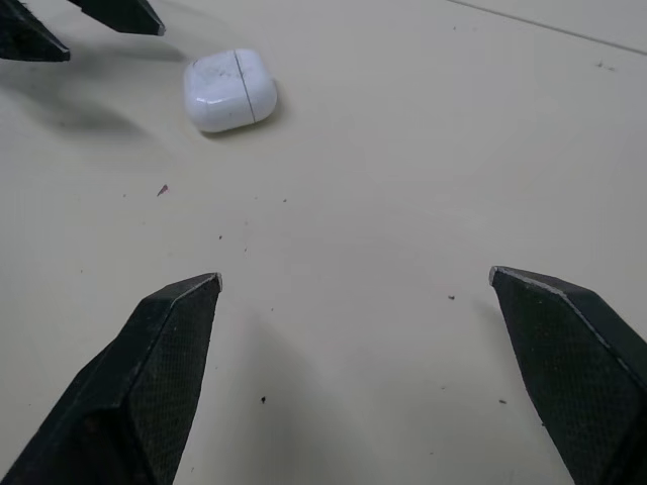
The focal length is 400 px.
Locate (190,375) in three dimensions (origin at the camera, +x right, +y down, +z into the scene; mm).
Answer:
(-27, 26, 79)

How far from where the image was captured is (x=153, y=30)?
196 mm

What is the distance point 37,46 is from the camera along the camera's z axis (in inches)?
6.73

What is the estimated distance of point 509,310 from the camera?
0.310 ft

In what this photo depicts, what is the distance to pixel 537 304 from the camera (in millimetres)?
82

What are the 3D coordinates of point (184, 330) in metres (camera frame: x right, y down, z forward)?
(-0.028, 0.017, 0.077)

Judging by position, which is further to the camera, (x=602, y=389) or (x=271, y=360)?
(x=271, y=360)

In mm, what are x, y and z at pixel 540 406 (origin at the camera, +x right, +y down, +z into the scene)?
(44, 33, 80)

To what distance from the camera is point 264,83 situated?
0.177 meters

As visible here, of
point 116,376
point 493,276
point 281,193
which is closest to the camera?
point 116,376

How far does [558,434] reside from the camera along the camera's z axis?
2.89 inches

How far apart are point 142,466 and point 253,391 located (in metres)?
0.055

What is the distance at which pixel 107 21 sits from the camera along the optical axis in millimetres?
194

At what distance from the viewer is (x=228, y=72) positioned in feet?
0.592

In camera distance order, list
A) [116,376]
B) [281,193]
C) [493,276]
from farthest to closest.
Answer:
1. [281,193]
2. [493,276]
3. [116,376]

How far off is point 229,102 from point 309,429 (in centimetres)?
13.6

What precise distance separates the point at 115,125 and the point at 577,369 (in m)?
0.220

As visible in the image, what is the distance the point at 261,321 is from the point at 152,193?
0.278 ft

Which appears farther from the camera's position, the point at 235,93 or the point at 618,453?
the point at 235,93

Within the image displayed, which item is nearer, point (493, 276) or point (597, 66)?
point (493, 276)

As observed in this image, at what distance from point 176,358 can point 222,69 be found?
5.99 inches

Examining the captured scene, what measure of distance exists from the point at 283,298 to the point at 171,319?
0.064 m

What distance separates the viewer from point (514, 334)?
0.303ft
